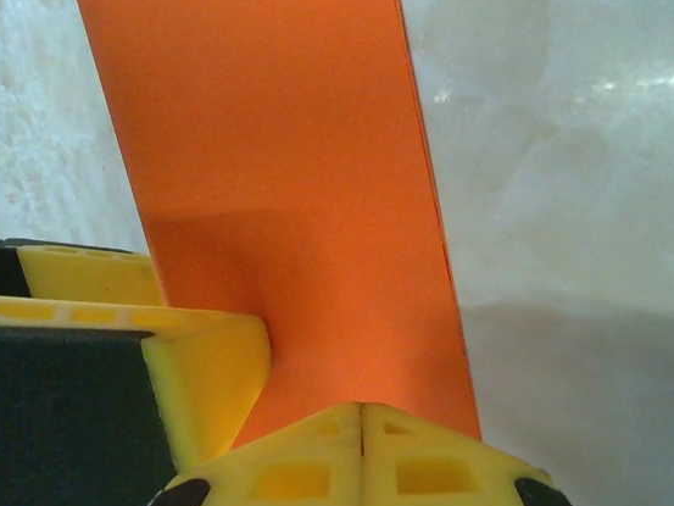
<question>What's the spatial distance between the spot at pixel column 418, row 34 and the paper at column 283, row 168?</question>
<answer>4.2 centimetres</answer>
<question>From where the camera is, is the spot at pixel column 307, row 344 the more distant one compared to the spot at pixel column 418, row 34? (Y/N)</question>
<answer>Y</answer>
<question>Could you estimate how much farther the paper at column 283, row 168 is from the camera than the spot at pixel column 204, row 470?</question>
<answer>4.0 centimetres</answer>
